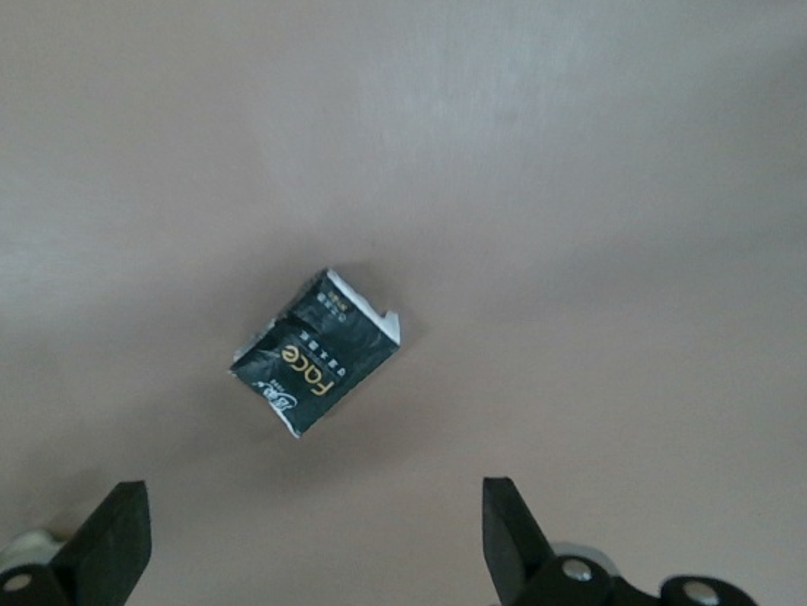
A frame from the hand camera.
### up or down, gripper frame, gripper line to the wrapper near (314, 351), how far
Answer in cm.
1.3 centimetres up

### how much further forward from the jaw tips to the wrapper near (314, 351)
Answer in cm.
about 12.0 centimetres

### How far to the left or right of where the gripper is pointing is the wrapper near (314, 351) in cm?
0.8 centimetres left

